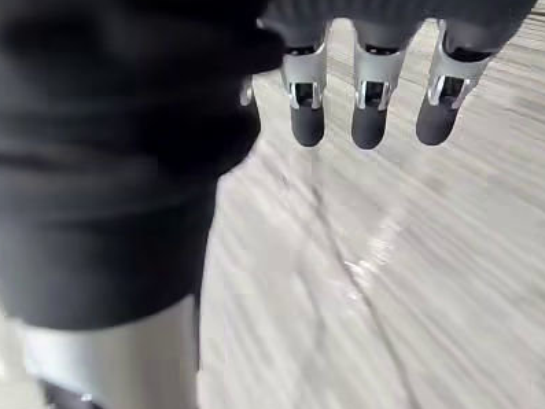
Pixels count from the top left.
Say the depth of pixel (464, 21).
About 0.088 m.
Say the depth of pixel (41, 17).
About 0.048 m.
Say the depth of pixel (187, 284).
About 0.072 m.
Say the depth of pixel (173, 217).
About 0.063 m.
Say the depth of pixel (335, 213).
About 0.967 m.
